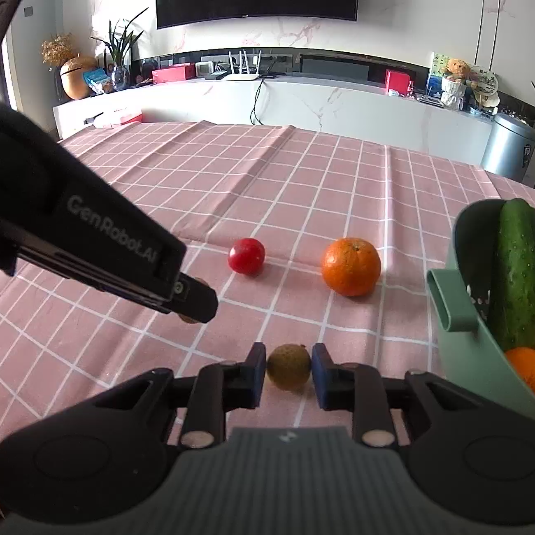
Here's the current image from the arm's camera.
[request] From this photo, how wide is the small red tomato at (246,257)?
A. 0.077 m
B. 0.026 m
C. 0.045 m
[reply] B
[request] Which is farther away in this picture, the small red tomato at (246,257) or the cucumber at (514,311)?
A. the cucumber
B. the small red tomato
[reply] B
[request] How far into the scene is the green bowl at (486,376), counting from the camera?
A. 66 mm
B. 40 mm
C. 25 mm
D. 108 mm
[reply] D
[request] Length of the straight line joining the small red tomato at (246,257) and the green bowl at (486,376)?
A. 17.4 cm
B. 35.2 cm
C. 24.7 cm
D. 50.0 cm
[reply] A
